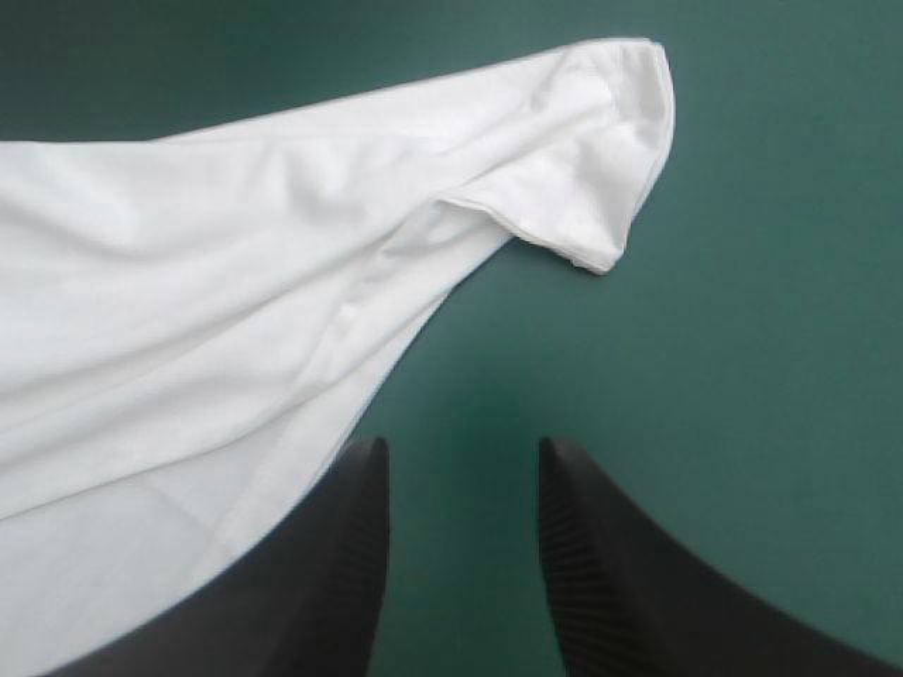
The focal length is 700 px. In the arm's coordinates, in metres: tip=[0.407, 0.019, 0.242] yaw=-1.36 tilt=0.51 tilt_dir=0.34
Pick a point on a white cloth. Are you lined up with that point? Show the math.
White cloth: at (215, 289)
Spot straight below the gripper: (477, 441)
Gap right in the image ≈ -0.111 m
Gap up in the image ≈ 0.060 m
Image right, in the arm's axes = (cos(yaw), sin(yaw)) = (cos(-1.36), sin(-1.36)) = (0.209, -0.978)
Image up, in the arm's axes = (-sin(yaw), cos(yaw)) = (0.978, 0.209)
Move = gap right · image right + gap up · image up = -0.111 · (0.209, -0.978) + 0.060 · (0.978, 0.209) = (0.035, 0.121) m
Goal = tip + move = (0.407, 0.019) + (0.035, 0.121) = (0.442, 0.140) m
Distance to move = √(0.035² + 0.121²) = 0.126 m
Lined up (within 0.02 m)? 0.126 ≥ 0.02, so no
